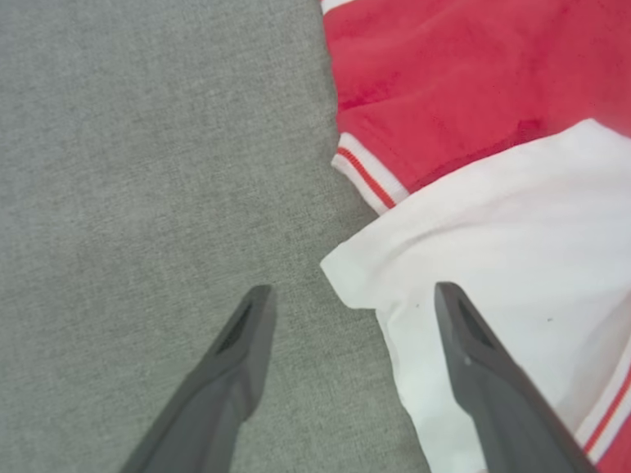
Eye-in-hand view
The picture puts the point at column 137, row 55 at a depth of 21 cm.
In this image, the depth of the point at column 271, row 147 is roughly 19 cm.
In this photo, of the point at column 65, row 40 and the point at column 394, row 321, the one closer to the camera is the point at column 394, row 321.
Measured from the camera, the point at column 94, row 354 is 19 cm away.
The actual distance between the point at column 394, row 321 and the point at column 65, row 40 is close to 22 cm.
